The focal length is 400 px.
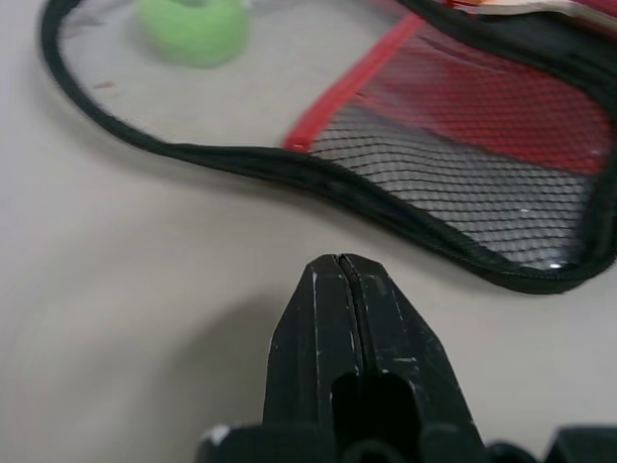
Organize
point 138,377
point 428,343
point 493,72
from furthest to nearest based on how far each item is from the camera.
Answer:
point 493,72 > point 138,377 > point 428,343

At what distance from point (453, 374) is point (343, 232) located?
0.080 metres

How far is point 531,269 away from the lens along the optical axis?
0.129m

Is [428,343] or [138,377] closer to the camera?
[428,343]

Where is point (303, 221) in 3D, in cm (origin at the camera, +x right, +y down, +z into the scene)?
(-0.2, -0.4, 14.0)

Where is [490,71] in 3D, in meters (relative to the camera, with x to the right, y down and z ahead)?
(0.086, -0.076, 0.186)

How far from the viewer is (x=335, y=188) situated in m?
0.138

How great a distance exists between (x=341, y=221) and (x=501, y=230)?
5.6cm

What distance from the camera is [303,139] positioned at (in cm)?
14.7

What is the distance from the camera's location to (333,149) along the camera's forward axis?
14.7 cm

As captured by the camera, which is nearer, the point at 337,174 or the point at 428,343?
the point at 428,343

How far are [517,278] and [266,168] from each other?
92 millimetres

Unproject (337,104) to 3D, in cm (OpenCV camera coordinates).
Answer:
(1.2, -5.2, 16.2)

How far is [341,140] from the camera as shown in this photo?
15.0cm

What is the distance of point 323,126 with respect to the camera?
0.153 meters

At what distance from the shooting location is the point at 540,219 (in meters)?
0.142

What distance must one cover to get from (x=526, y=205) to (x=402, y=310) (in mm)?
102

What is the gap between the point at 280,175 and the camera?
140 mm

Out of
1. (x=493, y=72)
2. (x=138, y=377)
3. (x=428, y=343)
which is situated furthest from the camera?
(x=493, y=72)

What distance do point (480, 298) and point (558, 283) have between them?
26 millimetres

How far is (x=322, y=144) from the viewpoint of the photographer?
14.7 centimetres
